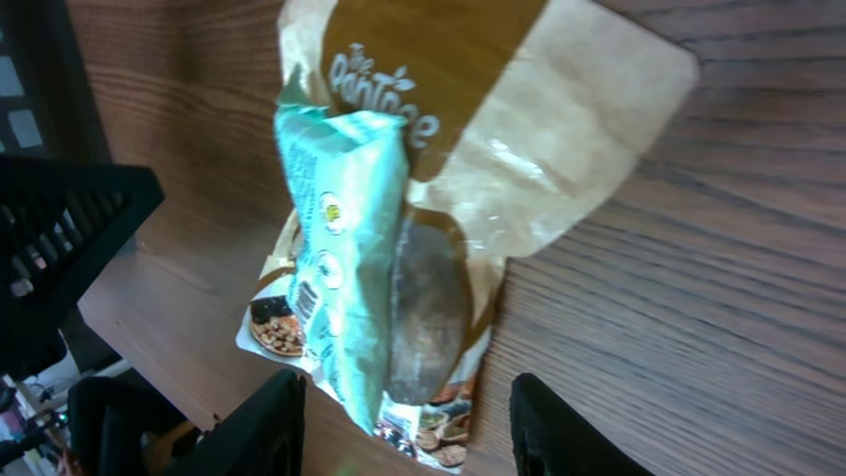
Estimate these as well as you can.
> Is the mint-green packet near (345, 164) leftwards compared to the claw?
Yes.
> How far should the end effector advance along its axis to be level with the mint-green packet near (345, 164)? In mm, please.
Roughly 42 mm ahead of the tips.
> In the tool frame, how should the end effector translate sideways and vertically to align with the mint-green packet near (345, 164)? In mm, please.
It's 20 mm to the left and 40 mm up.
